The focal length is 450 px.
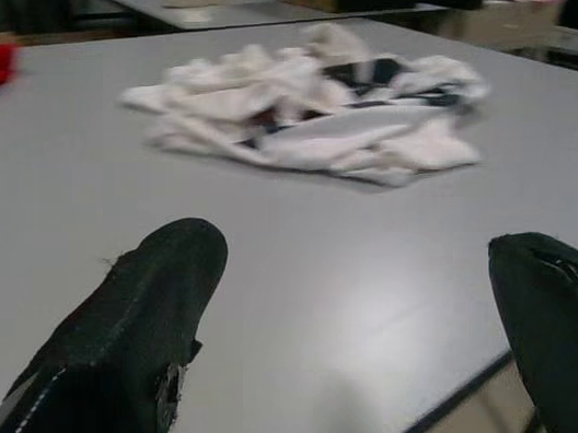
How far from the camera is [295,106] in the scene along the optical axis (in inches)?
15.00

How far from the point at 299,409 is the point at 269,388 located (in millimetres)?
15

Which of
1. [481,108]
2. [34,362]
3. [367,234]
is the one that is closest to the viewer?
[34,362]

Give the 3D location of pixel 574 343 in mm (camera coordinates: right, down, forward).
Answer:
(44, 20, 67)

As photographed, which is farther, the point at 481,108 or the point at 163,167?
the point at 481,108

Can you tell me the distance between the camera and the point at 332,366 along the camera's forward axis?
0.190 meters

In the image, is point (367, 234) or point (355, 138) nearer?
point (367, 234)

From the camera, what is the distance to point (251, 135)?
0.365 m

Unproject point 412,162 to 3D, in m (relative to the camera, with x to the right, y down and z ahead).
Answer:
(0.094, -0.041, 0.334)

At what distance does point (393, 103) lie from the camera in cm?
38.9

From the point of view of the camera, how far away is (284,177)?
335mm

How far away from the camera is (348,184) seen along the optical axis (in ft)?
1.073

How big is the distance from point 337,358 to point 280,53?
418mm

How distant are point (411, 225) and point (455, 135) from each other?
0.564 ft

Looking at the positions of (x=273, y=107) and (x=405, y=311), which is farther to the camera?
(x=273, y=107)

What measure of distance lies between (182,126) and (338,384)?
0.271m

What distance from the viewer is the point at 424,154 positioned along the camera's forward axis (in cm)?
34.8

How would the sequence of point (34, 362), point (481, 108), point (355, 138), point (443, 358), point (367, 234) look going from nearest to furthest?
point (34, 362) < point (443, 358) < point (367, 234) < point (355, 138) < point (481, 108)

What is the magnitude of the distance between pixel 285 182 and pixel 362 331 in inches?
5.87

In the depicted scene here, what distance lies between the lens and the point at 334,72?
0.470 meters

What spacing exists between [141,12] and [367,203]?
0.817 m

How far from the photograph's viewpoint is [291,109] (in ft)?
1.244

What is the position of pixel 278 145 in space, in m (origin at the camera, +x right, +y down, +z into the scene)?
(-0.007, -0.054, 0.345)
